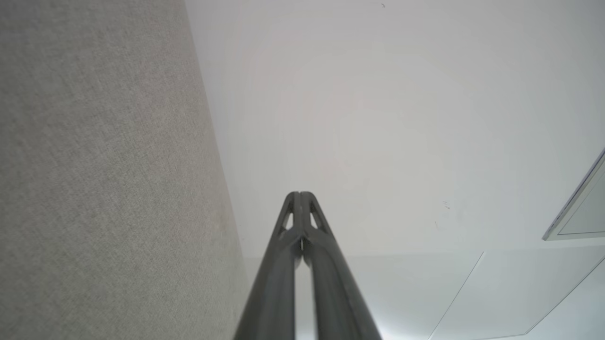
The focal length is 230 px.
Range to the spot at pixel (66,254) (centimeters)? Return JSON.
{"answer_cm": 13.8}
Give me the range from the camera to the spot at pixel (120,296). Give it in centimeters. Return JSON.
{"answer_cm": 17.4}
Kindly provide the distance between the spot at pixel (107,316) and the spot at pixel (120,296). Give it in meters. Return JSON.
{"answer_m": 0.015}
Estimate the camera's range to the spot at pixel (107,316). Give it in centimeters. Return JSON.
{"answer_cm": 16.2}
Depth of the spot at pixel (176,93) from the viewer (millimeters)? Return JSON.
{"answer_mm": 260}
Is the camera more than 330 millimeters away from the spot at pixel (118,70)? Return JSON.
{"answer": false}
